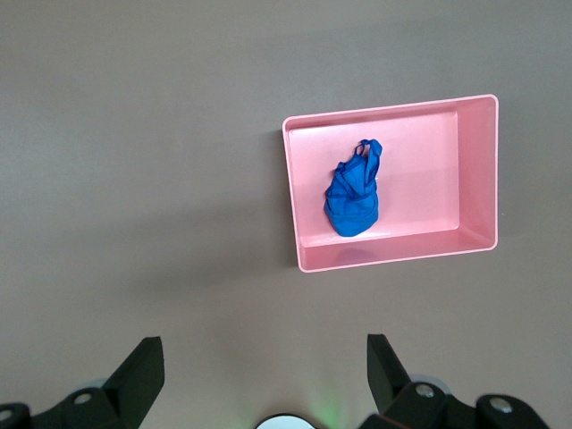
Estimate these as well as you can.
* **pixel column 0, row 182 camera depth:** 0.602 m
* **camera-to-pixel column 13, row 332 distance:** 0.661 m
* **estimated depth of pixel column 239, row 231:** 0.630 m
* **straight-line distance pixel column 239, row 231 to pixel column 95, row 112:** 0.317 m
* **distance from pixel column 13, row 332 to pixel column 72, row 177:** 0.333 m
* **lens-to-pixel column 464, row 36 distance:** 0.570 m
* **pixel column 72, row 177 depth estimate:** 0.603 m
